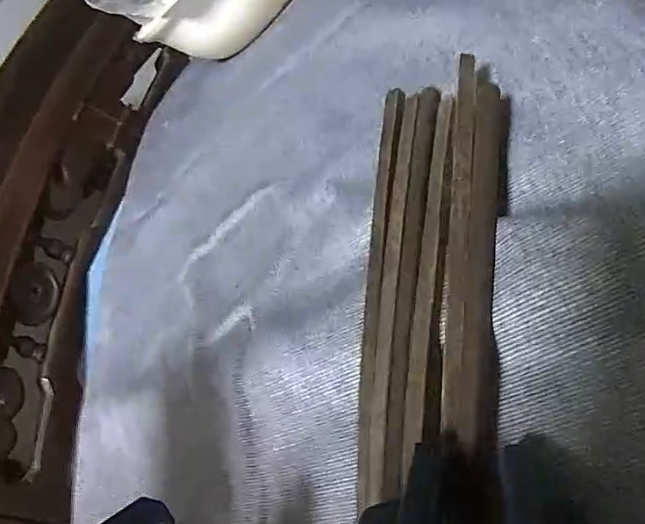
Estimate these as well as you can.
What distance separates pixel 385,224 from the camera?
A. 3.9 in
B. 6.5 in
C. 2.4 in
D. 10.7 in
B
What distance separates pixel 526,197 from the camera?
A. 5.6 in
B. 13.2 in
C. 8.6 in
A
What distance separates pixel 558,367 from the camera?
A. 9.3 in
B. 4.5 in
B
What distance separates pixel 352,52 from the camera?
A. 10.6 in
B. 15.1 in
A
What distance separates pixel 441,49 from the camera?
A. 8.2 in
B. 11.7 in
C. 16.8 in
A
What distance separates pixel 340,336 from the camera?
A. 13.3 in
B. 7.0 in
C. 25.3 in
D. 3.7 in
B
